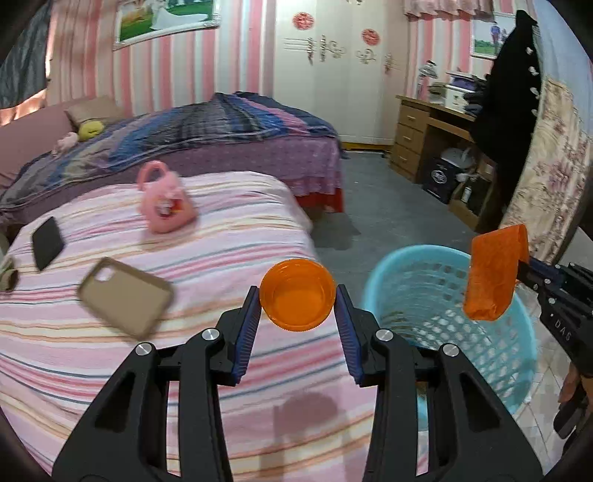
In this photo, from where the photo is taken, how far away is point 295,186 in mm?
941

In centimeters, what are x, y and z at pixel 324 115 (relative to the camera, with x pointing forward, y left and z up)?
(210.9, -28.3, 123.0)

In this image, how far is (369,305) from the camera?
19.9 cm

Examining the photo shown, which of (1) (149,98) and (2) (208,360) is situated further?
(1) (149,98)

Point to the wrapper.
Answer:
[493, 274]

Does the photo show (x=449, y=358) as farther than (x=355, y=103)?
No

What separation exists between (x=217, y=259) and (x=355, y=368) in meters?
0.211

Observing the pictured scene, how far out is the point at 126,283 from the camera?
0.696ft

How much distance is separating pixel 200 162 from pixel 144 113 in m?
2.222

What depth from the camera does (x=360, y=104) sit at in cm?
211.3

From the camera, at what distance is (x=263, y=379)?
0.492ft

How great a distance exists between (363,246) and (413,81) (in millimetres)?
2324

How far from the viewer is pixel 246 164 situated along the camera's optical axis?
83.2cm

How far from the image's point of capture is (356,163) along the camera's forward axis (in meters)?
2.055

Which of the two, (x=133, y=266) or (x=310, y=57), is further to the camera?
(x=310, y=57)

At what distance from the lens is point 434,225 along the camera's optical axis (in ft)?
4.142

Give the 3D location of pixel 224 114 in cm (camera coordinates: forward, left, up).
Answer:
(100.0, 36.3, 60.9)

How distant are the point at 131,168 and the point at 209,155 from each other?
32.2 centimetres
